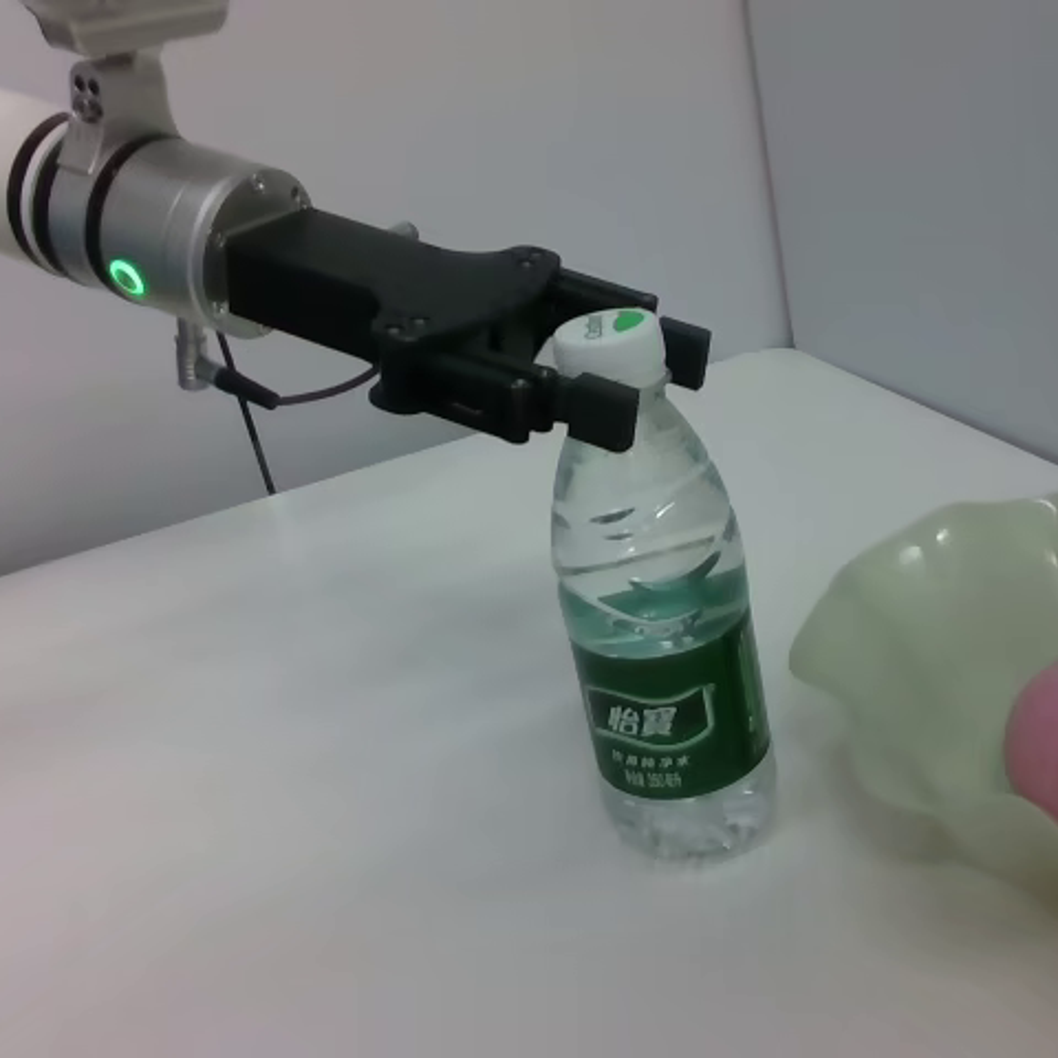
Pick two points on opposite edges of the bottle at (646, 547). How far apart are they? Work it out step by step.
Actual size ≈ 18.1 cm
Opposite edges: (609, 311), (696, 857)
Size in the image = √((696 - 609)² + (857 - 311)²) = 553 px
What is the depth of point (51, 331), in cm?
76.7
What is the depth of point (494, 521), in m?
0.720
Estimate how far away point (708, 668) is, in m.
0.407
